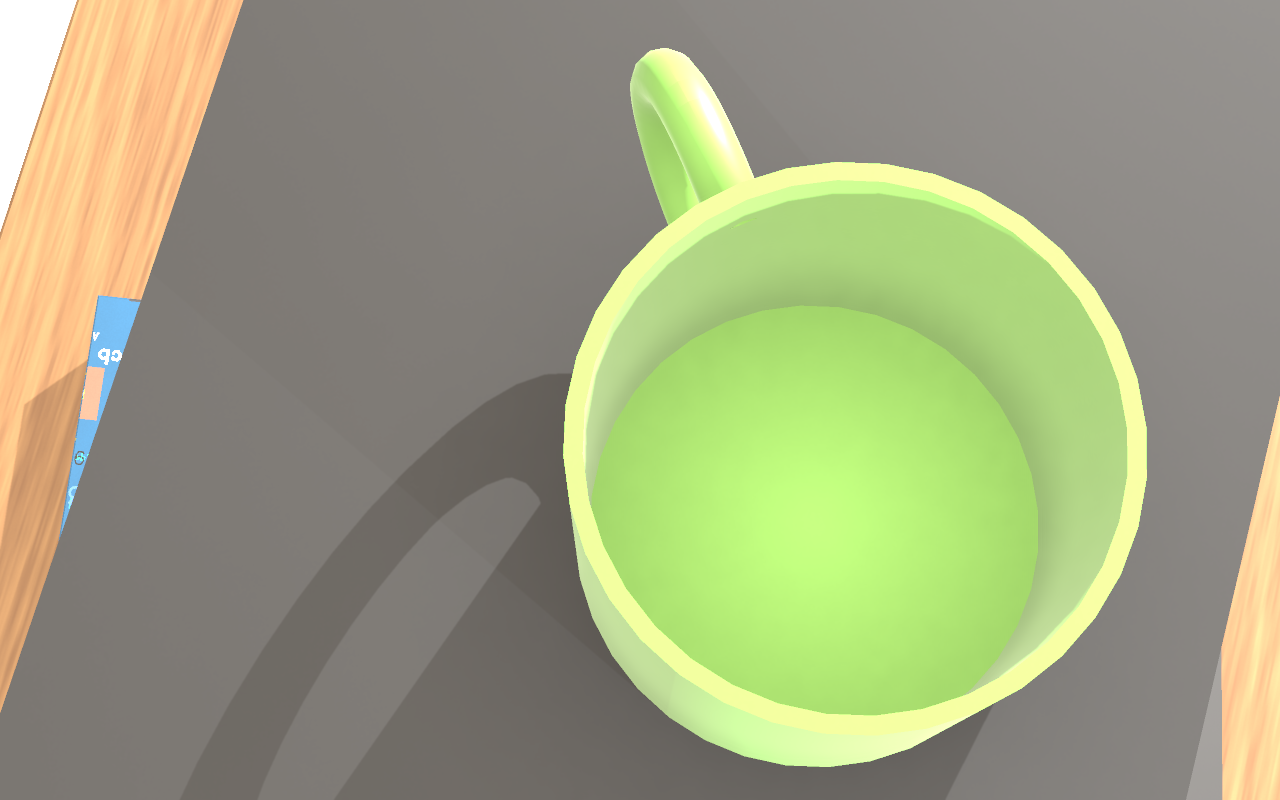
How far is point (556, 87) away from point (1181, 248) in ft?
0.414

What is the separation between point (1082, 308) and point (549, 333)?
0.121 metres

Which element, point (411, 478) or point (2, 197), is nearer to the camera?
point (411, 478)

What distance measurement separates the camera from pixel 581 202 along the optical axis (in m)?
0.456

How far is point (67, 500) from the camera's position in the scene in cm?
104.7

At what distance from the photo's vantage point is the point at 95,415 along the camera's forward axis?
41.55 inches

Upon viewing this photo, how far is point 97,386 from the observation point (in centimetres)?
105.8

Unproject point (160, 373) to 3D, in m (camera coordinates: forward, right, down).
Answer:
(0.448, -0.092, -0.005)

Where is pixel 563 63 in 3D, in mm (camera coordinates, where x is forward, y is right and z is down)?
(462, -15, -66)

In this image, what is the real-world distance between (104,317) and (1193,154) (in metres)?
0.702

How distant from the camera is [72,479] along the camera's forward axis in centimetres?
104.9

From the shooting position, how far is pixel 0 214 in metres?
1.789

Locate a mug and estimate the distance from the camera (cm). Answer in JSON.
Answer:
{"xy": [841, 446], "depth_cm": 44.2}

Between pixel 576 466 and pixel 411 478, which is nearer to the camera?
pixel 576 466

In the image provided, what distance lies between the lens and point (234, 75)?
0.461 metres

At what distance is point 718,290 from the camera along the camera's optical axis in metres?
0.418
